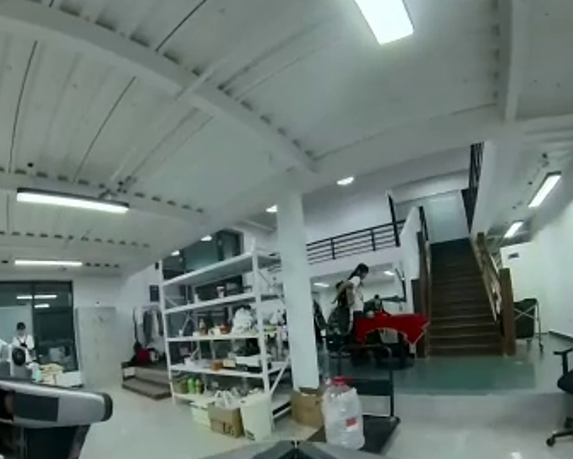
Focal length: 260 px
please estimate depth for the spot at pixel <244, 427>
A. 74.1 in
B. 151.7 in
A.
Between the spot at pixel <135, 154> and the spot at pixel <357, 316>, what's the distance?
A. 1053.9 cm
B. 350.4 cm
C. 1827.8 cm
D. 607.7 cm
B.
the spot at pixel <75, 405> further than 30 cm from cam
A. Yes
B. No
B.
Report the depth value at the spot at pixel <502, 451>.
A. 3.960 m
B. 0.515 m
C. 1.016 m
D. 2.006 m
C.
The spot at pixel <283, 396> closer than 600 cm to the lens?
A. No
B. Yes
B.
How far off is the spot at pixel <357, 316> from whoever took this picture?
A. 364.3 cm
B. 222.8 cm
A.
